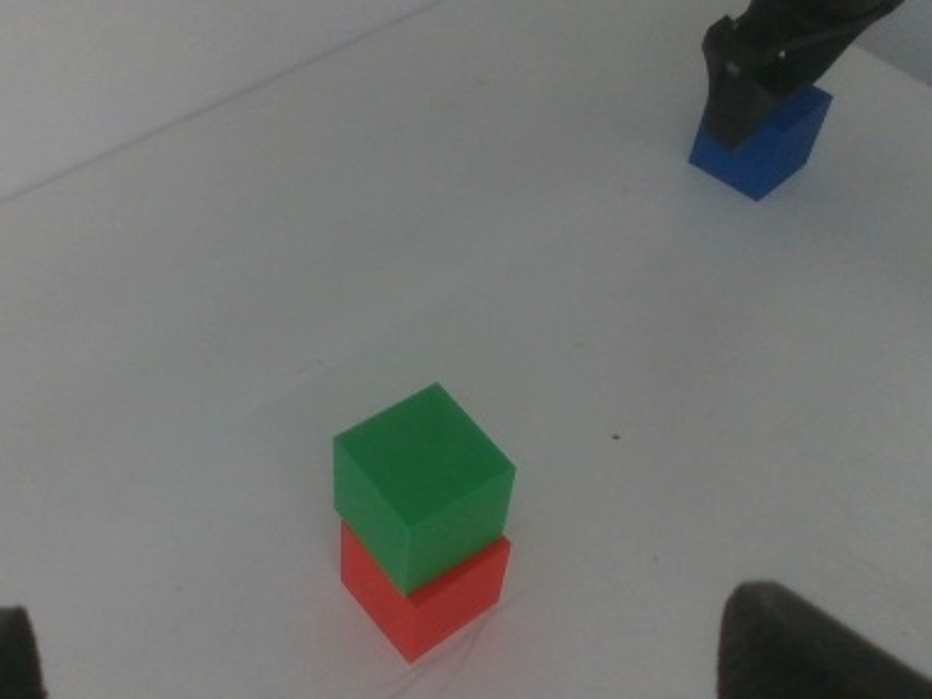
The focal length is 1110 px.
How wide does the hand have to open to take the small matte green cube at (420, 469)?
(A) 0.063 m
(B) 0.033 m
(A) 0.063 m
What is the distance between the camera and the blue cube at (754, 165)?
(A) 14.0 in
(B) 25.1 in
(B) 25.1 in
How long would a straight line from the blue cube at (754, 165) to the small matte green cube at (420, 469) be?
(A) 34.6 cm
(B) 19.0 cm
(A) 34.6 cm
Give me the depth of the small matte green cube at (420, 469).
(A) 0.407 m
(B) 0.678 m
(A) 0.407 m
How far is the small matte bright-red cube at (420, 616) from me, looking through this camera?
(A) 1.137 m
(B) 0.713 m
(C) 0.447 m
(C) 0.447 m
